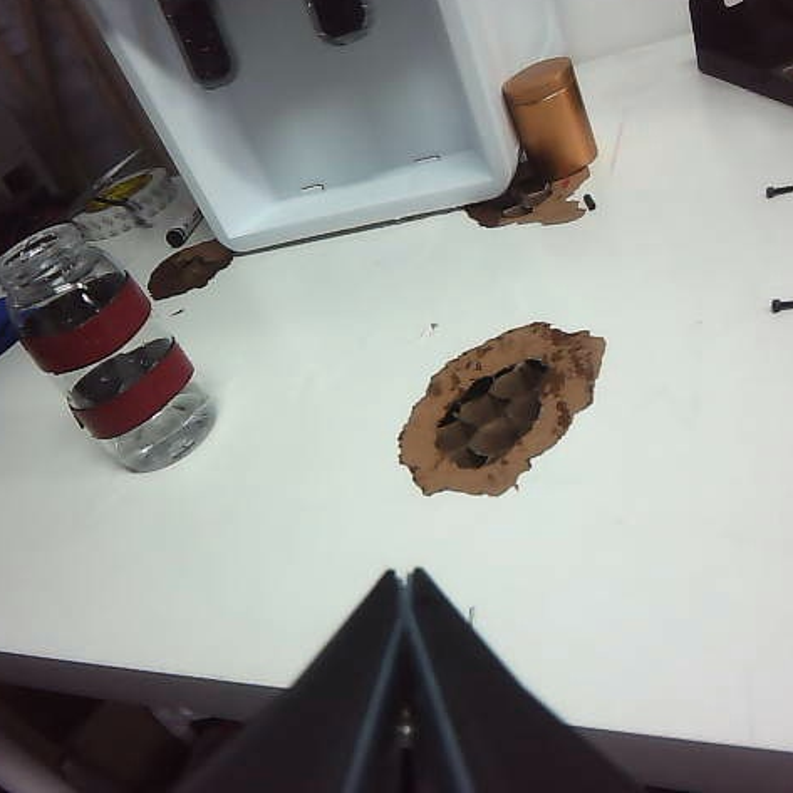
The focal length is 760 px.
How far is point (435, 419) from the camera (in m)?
0.370
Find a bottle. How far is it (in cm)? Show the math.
Position in the image: (81, 314)
Edge pixels: (26, 240), (181, 454)
Size in pixels = sqrt((181 - 26)^2 + (454 - 240)^2) = 264 px
Physical size: about 13.4 cm
Depth = focal length * physical size / size in pixels = 760 * 13.4 / 264 = 38.6 cm
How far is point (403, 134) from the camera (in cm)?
57.6
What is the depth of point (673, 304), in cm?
37.3
